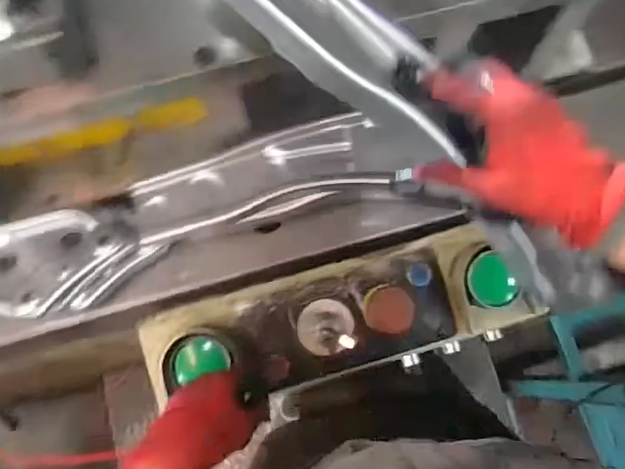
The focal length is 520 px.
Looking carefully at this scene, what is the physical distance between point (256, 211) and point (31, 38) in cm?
26.6

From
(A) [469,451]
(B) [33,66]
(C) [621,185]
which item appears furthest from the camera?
(B) [33,66]

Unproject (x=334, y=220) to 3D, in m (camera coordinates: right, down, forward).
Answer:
(0.028, -0.018, 0.651)

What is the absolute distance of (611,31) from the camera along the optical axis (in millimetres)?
968

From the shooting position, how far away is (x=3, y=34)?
40.4cm

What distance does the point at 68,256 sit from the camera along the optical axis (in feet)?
1.952

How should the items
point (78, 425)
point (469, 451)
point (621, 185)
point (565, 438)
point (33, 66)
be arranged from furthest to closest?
point (78, 425) > point (565, 438) > point (33, 66) > point (621, 185) > point (469, 451)

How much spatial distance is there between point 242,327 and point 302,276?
0.098 meters

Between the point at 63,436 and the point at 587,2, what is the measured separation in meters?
2.079

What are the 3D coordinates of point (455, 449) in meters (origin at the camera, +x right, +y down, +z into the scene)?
(0.082, 0.123, 0.299)

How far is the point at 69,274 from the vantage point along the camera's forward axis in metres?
0.576

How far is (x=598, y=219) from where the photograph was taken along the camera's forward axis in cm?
32.7

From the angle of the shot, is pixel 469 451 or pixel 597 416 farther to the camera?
pixel 597 416

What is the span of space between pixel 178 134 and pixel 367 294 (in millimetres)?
309

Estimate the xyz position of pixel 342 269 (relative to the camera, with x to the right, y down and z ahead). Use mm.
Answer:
(38, 45, 662)

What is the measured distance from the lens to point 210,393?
1.562 ft

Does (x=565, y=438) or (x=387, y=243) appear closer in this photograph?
(x=387, y=243)

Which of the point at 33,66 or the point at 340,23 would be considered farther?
the point at 33,66

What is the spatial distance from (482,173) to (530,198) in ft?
0.111

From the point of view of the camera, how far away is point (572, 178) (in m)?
0.334

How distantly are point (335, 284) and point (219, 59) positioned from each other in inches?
12.39

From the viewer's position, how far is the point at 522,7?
1.659 feet

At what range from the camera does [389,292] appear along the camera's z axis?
2.095 feet
